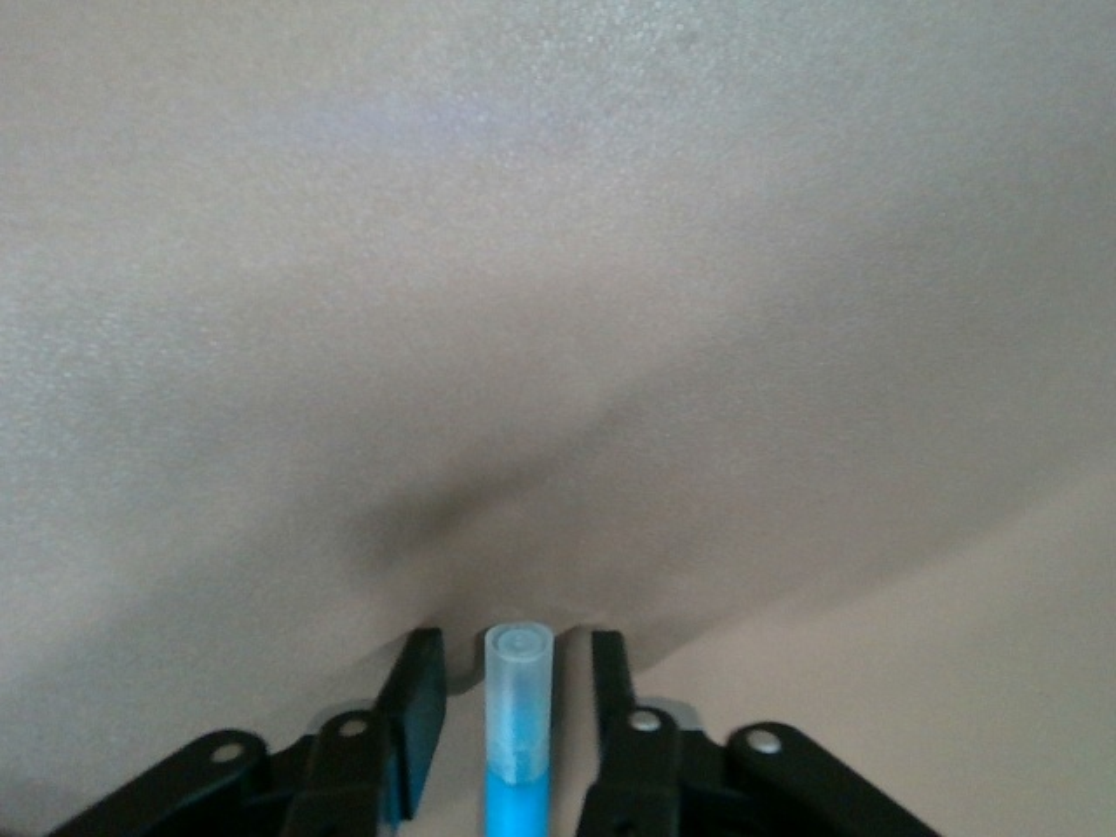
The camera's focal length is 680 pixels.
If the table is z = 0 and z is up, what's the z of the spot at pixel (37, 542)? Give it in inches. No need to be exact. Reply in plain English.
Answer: Its height is 0 inches.
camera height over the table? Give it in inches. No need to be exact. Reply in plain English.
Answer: The camera is at 5 inches.
